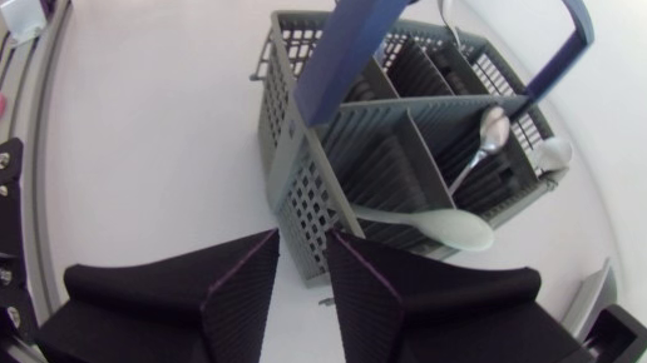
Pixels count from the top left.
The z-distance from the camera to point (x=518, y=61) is 0.540 metres.
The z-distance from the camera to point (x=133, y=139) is 0.204 metres.
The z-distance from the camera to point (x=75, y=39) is 0.221 metres.
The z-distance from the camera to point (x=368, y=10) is 0.086 metres.
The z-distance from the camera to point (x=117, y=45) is 0.235 metres.
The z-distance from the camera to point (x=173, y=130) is 0.219 metres.
